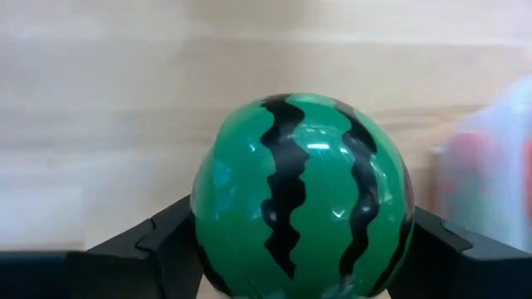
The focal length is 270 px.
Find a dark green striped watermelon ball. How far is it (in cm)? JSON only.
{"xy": [302, 202], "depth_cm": 6.2}
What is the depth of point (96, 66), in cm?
16.5
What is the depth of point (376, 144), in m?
0.07
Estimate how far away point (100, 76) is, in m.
0.17
